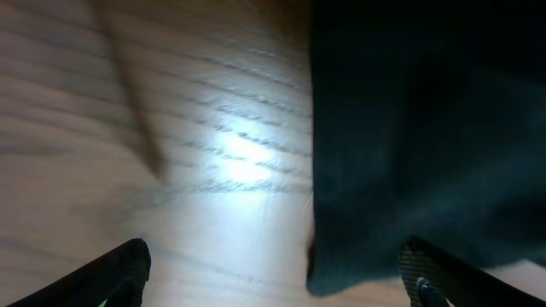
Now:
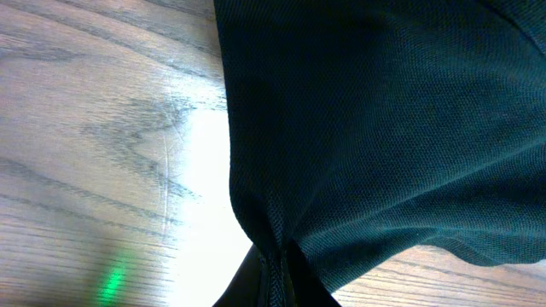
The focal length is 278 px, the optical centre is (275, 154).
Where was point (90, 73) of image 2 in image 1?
[78, 165]
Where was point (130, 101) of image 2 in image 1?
[117, 186]
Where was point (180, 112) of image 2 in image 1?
[167, 193]
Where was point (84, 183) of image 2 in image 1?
[72, 252]
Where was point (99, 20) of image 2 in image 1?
[86, 123]
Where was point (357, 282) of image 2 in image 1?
out of view
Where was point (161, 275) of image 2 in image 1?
out of view
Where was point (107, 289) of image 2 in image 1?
out of view
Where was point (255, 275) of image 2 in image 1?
on the gripper
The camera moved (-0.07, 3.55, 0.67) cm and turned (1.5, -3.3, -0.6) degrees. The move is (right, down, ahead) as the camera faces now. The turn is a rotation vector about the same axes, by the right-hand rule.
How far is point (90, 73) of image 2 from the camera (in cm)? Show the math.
Match in image 1: (78, 165)
Lens distortion: small
With the camera's turn undone = (78, 165) rotated by (-1.5, 3.3, 0.6) degrees = (101, 170)
Parallax in y = 170 − 73 = 97 px
Pixels from centre = 170 − 154 = 16 px
Depth = (focal length × move down − pixels from centre × move ahead) ÷ parallax = (278 × 3.55 − 16 × 0.67) ÷ 97 = (986.9 − 10.72) ÷ 97 = 976.18 ÷ 97 = 10.1 cm
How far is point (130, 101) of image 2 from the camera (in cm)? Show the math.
Match in image 1: (117, 186)
Lens distortion: small
With the camera's turn undone = (117, 186) rotated by (-1.5, 3.3, 0.6) degrees = (137, 191)
Parallax in y = 191 − 101 = 90 px
Pixels from centre = 191 − 154 = 37 px
Depth = (focal length × move down − pixels from centre × move ahead) ÷ parallax = (278 × 3.55 − 37 × 0.67) ÷ 90 = (986.9 − 24.79) ÷ 90 = 962.11 ÷ 90 = 10.7 cm
